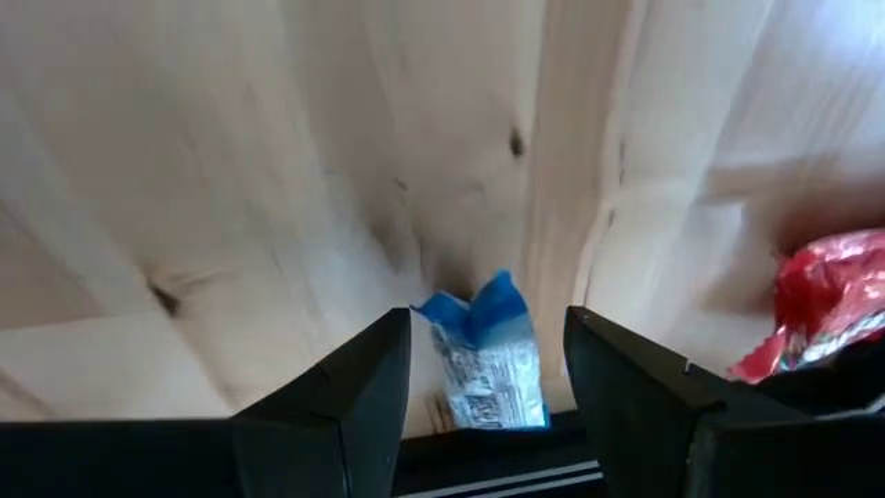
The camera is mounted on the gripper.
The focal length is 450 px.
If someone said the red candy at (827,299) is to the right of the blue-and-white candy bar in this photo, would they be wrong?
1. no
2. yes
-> 1
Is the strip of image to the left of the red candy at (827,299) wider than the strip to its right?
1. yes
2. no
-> 1
